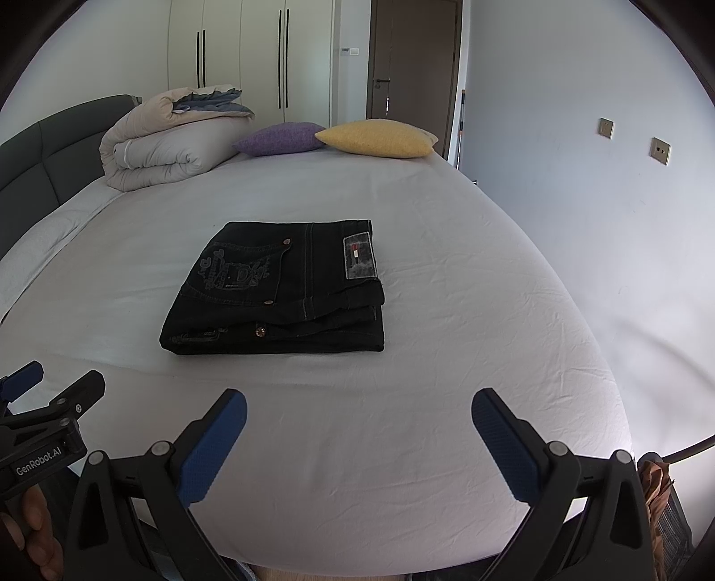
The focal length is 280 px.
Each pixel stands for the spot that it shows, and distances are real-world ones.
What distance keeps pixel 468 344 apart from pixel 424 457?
0.129 m

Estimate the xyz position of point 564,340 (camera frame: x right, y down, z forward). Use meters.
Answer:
(0.251, 0.052, 0.252)

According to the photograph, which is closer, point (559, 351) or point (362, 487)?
point (362, 487)

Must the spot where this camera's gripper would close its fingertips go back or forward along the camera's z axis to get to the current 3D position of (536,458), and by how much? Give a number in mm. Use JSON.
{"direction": "back", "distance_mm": 72}

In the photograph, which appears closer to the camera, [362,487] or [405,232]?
[362,487]

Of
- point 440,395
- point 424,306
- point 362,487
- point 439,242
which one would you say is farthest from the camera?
point 439,242

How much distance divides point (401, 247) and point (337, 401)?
27.3 cm

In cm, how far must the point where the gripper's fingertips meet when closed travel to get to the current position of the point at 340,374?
11.3

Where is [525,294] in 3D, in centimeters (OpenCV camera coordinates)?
(23.1, -0.5, 32.0)

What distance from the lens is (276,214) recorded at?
1.727ft

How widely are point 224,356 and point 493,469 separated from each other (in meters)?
0.270

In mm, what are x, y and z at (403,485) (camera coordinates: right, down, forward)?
(32, 135, 156)

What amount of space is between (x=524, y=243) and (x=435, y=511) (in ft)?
1.547

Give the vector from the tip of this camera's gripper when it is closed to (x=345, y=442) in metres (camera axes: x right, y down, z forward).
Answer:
(-0.011, 0.075, 0.056)

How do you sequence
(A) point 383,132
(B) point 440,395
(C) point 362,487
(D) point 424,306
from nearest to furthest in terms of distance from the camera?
(C) point 362,487 → (B) point 440,395 → (D) point 424,306 → (A) point 383,132

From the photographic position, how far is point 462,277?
351 millimetres

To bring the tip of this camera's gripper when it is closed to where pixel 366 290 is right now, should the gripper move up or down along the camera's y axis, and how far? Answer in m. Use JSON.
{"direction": "up", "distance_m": 0.044}

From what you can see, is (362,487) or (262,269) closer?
(362,487)

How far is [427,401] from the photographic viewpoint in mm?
212

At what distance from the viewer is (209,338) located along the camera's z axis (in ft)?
0.738

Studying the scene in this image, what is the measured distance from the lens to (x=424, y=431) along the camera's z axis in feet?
0.624

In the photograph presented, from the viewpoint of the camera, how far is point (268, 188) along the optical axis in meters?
0.673

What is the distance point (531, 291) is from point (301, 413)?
13.24 inches

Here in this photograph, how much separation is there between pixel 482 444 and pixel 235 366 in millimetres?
236

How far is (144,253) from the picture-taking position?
0.435 metres

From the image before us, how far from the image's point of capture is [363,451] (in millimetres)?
179

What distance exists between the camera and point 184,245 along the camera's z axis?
44.7cm
